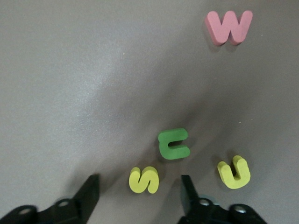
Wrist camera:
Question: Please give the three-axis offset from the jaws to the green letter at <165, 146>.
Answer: That's 2.2 cm right, 3.8 cm up and 1.7 cm back.

